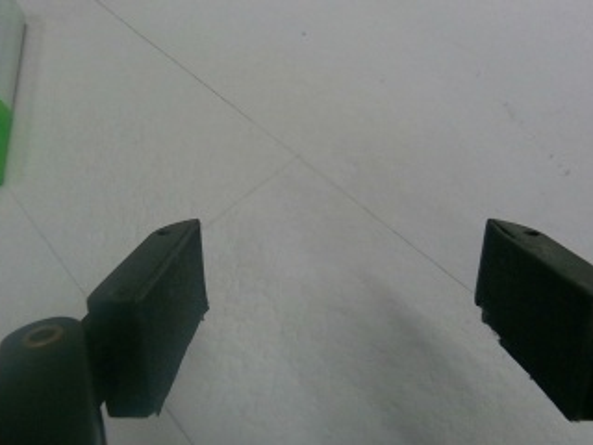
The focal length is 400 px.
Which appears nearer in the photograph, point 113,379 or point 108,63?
point 113,379

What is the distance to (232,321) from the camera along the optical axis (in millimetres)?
131

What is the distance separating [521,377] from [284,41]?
180mm

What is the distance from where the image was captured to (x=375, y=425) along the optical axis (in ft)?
0.375

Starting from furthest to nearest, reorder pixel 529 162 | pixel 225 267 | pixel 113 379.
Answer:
pixel 529 162, pixel 225 267, pixel 113 379

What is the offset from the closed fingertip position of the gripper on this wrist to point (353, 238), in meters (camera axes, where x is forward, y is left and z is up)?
(0.034, -0.009, 0.001)

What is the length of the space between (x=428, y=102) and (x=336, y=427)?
14.0 centimetres

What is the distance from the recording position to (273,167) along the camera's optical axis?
16.3 cm

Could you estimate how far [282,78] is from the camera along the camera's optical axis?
19.1cm

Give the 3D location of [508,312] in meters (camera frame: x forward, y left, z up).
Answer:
(0.085, -0.045, -0.019)

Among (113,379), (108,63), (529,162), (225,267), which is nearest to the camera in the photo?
(113,379)

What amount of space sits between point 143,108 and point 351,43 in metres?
0.107

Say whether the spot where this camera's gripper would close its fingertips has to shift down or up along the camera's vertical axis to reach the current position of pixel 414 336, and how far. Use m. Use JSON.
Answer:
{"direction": "down", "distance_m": 0.030}

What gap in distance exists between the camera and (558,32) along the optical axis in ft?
0.686

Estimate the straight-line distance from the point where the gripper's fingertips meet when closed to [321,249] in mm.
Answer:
32

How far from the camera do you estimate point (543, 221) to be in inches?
5.85

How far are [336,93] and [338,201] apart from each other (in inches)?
2.37

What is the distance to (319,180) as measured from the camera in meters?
0.159

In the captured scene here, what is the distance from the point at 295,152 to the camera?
0.547ft

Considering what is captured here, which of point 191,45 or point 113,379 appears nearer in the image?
point 113,379

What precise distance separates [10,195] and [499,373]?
18.6 cm

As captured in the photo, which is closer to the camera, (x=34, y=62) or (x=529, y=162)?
(x=529, y=162)

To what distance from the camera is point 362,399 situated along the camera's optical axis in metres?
0.118

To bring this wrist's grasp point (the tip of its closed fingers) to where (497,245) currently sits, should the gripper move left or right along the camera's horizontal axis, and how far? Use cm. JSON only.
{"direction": "right", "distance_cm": 3.3}

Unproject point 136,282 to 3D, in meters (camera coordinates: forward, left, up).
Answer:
(0.070, 0.027, -0.010)

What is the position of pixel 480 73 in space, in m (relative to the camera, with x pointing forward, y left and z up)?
(0.192, -0.089, 0.072)
